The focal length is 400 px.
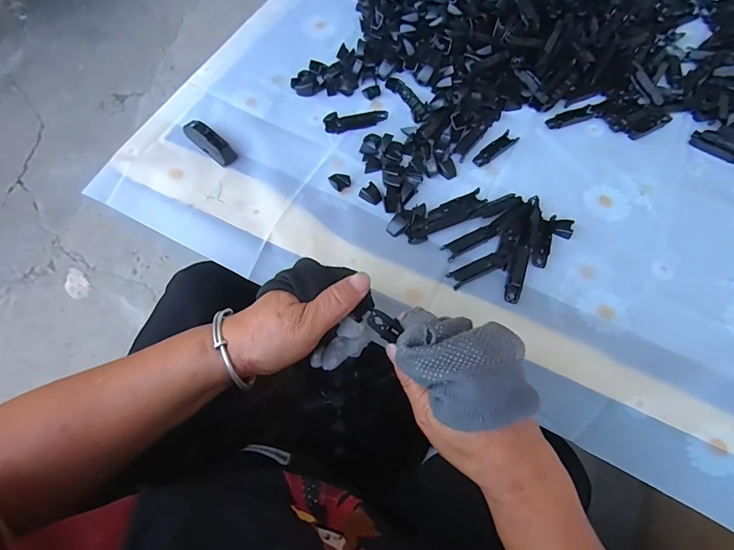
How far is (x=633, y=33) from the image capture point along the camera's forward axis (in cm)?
50.7

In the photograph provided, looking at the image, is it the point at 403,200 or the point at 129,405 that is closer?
the point at 129,405

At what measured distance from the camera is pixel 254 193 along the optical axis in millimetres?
435

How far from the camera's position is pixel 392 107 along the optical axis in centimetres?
48.8

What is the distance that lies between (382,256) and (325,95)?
0.236m

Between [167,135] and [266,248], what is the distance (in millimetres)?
195

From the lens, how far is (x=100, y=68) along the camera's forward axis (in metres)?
1.094

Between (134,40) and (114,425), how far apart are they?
125.7 centimetres

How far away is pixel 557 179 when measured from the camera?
45.4cm

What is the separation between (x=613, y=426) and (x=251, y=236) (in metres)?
0.393

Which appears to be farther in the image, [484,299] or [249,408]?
[249,408]

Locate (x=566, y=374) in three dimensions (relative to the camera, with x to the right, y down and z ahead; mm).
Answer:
(184, 92, 365)

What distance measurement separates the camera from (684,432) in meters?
0.345

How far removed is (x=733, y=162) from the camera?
467mm

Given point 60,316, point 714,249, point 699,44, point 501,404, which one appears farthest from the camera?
point 60,316

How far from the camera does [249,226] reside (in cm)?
41.9

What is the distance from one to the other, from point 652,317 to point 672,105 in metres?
0.298

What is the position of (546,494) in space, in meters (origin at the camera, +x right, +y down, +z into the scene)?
(0.112, 0.137, 0.248)

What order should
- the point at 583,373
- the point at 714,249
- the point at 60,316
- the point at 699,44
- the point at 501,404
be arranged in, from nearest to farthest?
the point at 501,404 → the point at 583,373 → the point at 714,249 → the point at 699,44 → the point at 60,316

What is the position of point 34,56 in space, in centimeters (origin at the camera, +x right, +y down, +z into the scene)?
(-91.5, -60.3, 109.0)

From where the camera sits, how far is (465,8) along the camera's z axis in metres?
0.511

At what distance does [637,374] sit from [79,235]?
3.572 ft

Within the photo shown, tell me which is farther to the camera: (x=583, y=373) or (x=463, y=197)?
(x=463, y=197)
